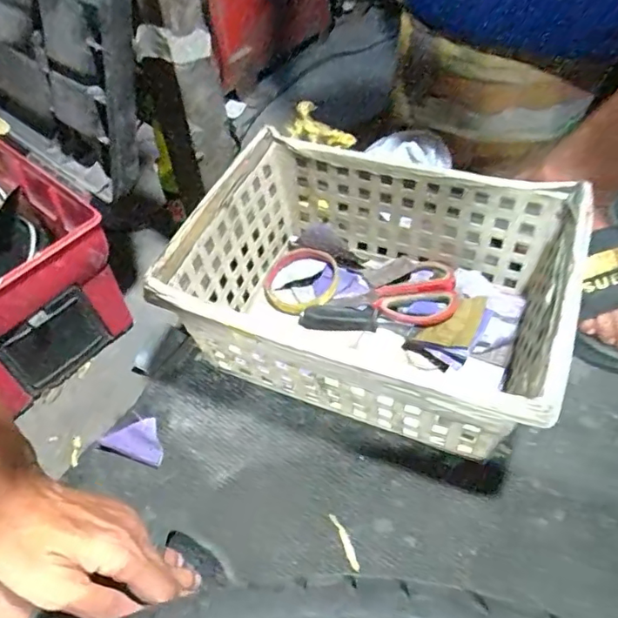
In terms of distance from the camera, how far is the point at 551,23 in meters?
0.54

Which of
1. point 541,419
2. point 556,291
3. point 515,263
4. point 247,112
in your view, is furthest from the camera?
point 247,112

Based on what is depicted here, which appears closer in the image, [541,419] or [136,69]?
[541,419]

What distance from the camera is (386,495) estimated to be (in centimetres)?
46.9

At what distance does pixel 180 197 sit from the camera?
2.063 feet

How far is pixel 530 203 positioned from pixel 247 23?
0.74 m

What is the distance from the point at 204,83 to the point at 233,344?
244 millimetres

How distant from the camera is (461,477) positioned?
1.548 ft

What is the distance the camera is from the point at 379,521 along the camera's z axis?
455 mm

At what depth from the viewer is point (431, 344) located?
20.86 inches

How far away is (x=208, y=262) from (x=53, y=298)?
0.15m

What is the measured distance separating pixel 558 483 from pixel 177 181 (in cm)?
49.3

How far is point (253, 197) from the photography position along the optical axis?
564mm

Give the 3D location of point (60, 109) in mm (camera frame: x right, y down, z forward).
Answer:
(-241, -194, 521)

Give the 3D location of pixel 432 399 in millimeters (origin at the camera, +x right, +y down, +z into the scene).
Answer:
(93, 68, 404)

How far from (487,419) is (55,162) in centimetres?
49.2

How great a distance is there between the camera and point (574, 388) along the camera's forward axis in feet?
1.67

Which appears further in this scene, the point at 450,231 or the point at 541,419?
the point at 450,231

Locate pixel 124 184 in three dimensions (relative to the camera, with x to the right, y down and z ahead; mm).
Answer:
(-172, -116, 502)

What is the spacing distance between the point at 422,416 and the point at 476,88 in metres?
0.40

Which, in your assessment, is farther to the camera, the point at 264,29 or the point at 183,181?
the point at 264,29

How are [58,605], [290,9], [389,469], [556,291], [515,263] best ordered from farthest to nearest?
[290,9]
[515,263]
[389,469]
[556,291]
[58,605]

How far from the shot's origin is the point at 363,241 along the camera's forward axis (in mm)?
625
